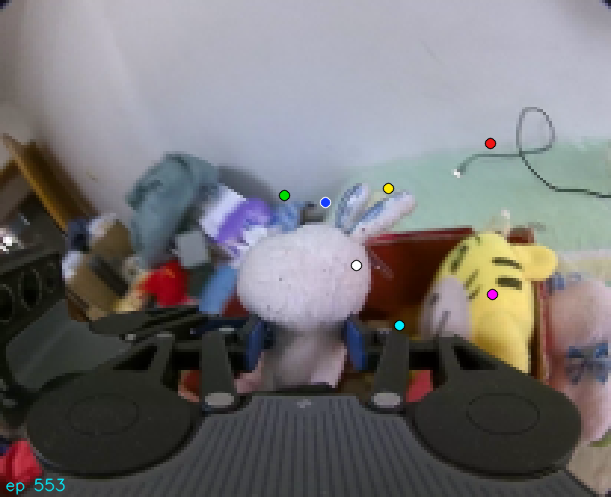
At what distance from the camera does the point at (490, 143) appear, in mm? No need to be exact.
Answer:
461 millimetres.
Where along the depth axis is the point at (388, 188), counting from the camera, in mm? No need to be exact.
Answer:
550 millimetres.
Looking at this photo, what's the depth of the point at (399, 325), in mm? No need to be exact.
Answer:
270 millimetres.
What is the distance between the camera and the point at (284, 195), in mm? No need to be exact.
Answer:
839 millimetres.
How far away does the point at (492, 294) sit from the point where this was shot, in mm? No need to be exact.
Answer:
129 millimetres.
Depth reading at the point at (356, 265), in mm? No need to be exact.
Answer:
131 millimetres.
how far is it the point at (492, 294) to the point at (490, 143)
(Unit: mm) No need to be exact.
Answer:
494 millimetres.
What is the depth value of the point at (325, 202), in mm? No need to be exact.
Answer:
780 millimetres.
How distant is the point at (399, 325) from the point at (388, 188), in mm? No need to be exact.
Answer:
352 millimetres.
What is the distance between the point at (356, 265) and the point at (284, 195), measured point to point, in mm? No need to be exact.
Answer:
733 millimetres.
